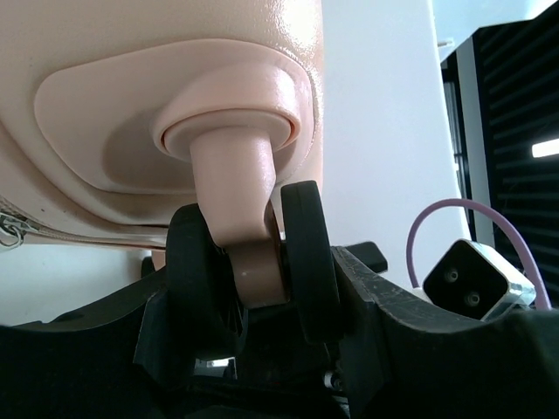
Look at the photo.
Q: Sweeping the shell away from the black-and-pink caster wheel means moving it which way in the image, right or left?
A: left
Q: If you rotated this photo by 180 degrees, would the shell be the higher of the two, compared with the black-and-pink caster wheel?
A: no
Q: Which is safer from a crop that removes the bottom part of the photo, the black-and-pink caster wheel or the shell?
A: the shell
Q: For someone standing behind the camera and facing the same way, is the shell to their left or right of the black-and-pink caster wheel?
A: left
